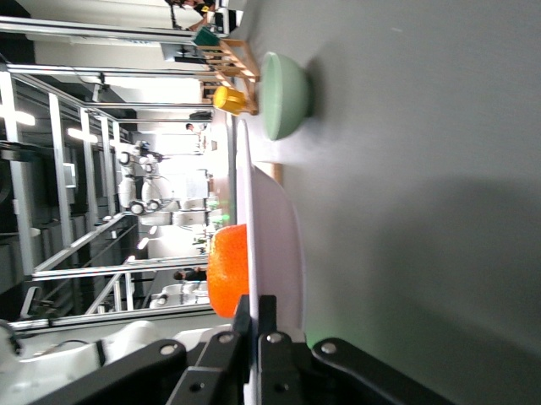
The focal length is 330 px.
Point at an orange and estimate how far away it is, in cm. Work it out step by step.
Pixel: (228, 253)
Endpoints: (227, 226), (227, 316)
Span in pixels = 316 − 226 = 90 px
True span ≈ 5.8 cm
Distance = focal length × true span / span in pixels = 330 × 5.8 / 90 = 21.3 cm
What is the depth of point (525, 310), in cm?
17.2
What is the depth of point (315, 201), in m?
0.49
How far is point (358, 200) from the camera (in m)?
0.35
